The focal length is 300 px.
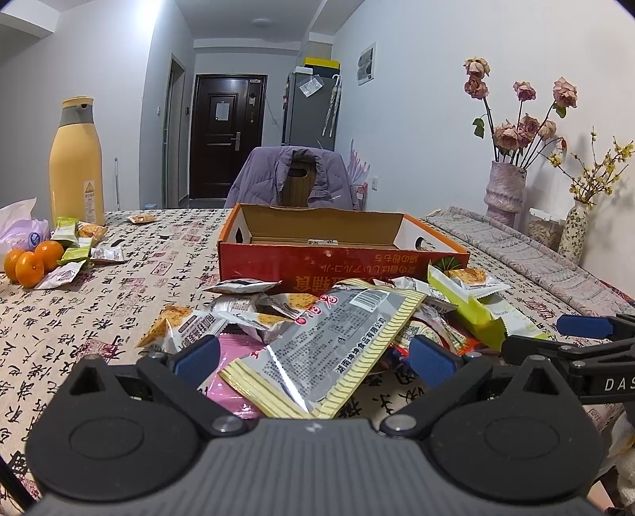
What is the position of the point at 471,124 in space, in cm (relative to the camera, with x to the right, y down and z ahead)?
(69.1, -62.0, 107.7)

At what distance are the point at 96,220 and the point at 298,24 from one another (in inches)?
157.69

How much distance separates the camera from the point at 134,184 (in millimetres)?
2390

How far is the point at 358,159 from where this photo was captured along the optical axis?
8.059ft

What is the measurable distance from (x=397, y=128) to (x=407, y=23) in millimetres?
787

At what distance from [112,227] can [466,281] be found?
0.704m

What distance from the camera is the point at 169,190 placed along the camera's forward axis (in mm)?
3590

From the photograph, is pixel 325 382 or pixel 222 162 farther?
pixel 222 162

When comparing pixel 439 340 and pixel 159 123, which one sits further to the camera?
pixel 159 123

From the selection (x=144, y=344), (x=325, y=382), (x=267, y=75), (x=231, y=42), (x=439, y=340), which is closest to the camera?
(x=325, y=382)

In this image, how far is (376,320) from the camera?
0.752 ft

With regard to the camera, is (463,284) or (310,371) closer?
(310,371)

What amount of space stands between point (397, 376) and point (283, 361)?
0.115 meters

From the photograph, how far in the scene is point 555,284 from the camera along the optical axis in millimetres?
470

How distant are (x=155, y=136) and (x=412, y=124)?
2.669 metres

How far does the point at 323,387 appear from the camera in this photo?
0.175 m

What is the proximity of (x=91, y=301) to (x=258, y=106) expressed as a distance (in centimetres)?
486.7

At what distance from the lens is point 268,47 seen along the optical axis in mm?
3695

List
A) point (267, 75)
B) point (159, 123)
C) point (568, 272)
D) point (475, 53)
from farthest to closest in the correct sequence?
point (267, 75) → point (159, 123) → point (475, 53) → point (568, 272)

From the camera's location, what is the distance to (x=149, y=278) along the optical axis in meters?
0.369

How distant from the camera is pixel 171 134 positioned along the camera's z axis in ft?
11.140

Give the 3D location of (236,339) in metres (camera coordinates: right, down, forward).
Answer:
(-0.069, 0.066, 0.250)

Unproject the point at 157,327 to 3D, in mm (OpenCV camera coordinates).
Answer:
(-138, 55, 231)
